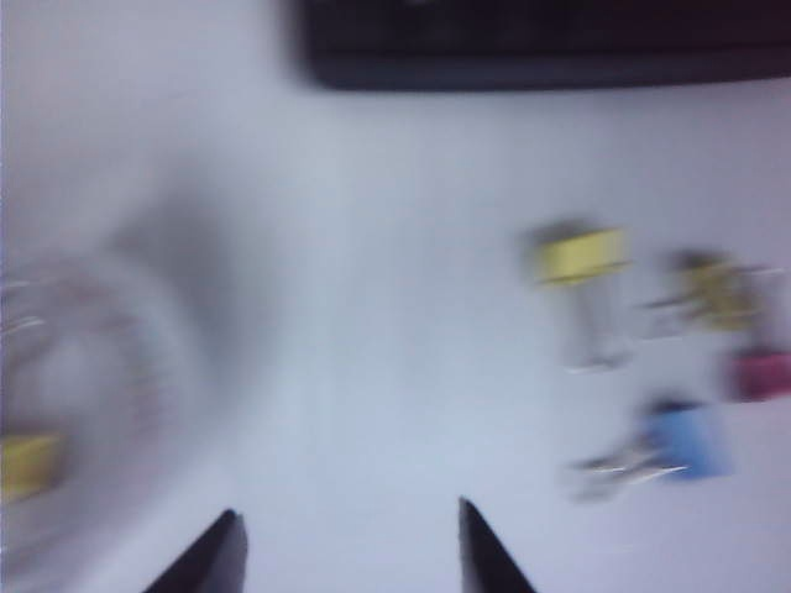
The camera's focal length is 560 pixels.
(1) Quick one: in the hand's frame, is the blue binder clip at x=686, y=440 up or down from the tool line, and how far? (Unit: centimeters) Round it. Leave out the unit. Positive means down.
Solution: 6
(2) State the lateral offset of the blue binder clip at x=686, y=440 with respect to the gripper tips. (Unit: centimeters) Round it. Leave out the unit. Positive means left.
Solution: -11
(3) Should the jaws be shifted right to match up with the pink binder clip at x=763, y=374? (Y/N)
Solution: Y
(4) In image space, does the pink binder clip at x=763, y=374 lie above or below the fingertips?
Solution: above
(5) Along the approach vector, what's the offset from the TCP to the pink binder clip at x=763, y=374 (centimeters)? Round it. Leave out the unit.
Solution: 11
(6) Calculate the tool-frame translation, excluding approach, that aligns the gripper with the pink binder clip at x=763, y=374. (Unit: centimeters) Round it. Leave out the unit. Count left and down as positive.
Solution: (-14, 5)
